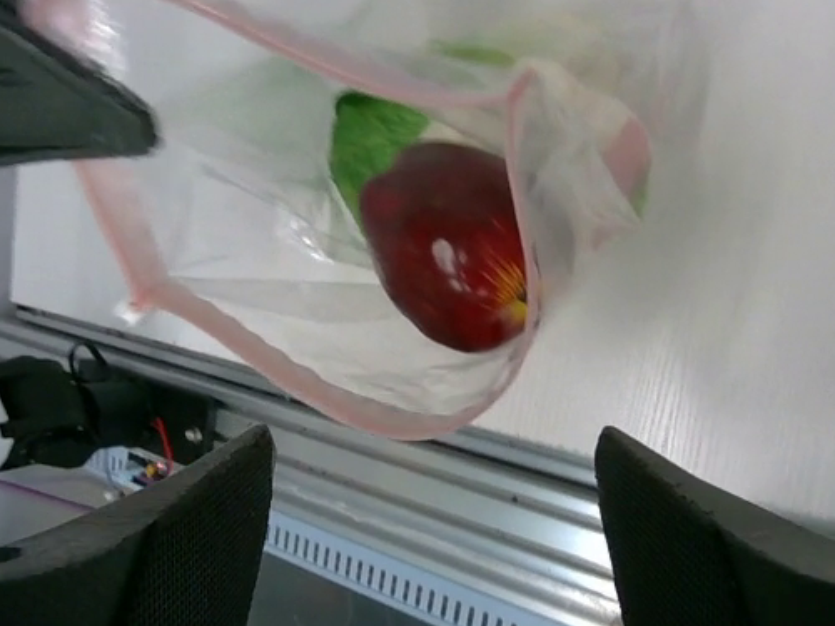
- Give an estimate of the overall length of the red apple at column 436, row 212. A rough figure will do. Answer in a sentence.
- A ruler laid along the red apple at column 436, row 212 would read about 9 cm.
